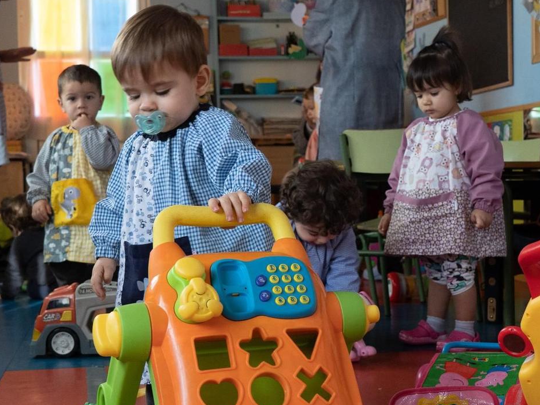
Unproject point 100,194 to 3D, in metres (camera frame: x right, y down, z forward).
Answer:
(-0.64, -0.03, 3.56)

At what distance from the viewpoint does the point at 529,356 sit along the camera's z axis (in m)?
1.78

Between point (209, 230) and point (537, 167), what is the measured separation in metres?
1.63

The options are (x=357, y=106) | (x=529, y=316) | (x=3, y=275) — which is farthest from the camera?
(x=3, y=275)

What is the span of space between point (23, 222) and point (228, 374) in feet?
11.9

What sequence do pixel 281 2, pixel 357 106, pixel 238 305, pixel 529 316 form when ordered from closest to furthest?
pixel 238 305
pixel 529 316
pixel 357 106
pixel 281 2

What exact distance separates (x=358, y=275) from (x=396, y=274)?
53.5 inches

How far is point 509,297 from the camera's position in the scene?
323 centimetres

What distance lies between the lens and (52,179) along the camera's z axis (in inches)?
140

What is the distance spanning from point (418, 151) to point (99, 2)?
6.06 meters

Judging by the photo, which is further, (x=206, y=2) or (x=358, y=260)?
(x=206, y=2)

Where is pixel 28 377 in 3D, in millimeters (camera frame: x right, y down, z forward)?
(-676, 490, 2628)

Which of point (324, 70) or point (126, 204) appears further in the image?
point (324, 70)

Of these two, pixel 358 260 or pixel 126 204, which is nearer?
pixel 126 204

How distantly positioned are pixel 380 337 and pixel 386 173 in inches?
28.0

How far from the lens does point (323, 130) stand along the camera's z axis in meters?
4.09

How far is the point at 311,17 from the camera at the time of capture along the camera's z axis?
404 centimetres

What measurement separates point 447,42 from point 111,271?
5.18 feet

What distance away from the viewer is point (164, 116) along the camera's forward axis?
1.82 metres

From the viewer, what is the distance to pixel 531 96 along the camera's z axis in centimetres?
446

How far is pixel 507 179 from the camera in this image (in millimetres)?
3330

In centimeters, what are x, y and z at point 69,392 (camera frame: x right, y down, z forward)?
(-52, 50, 244)

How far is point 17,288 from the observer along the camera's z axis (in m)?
4.48
